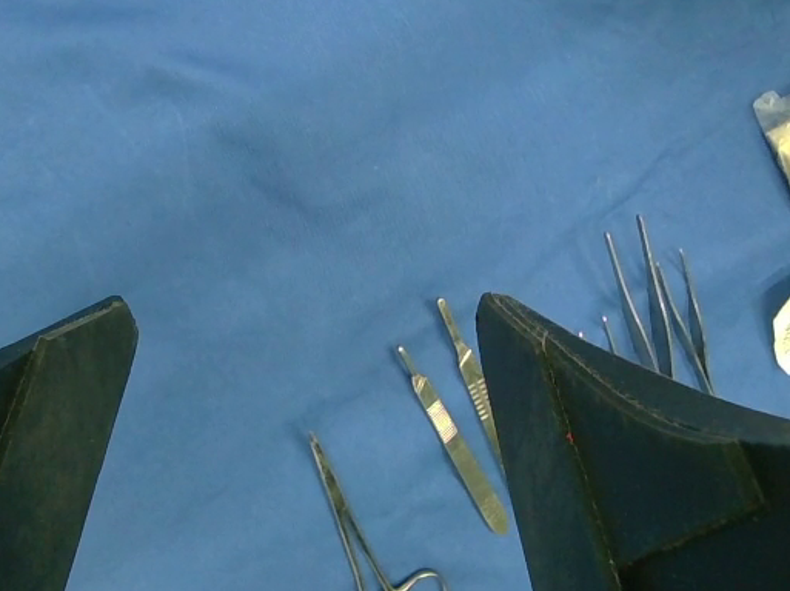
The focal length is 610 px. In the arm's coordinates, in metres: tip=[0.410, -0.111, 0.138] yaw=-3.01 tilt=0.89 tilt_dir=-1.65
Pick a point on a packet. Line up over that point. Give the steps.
Packet: pixel (787, 119)
Where the gripper would land: (250, 274)
Error right in the picture ≈ 0.280 m
Error up in the picture ≈ 0.075 m
Picture right, in the arm's axes = (cos(yaw), sin(yaw)) = (cos(-3.01), sin(-3.01)) = (-0.991, -0.131)
Picture up, in the arm's axes = (-sin(yaw), cos(yaw)) = (0.131, -0.991)
Move = error right × picture right + error up × picture up = 0.280 × (-0.991, -0.131) + 0.075 × (0.131, -0.991) = (-0.268, -0.111) m
Goal = tip + move = (0.410, -0.111) + (-0.268, -0.111) = (0.142, -0.222) m
Length of the move = √((-0.268)² + (-0.111)²) = 0.290 m
Lined up to begin with (within 0.02 m)? 0.290 ≥ 0.02, so no
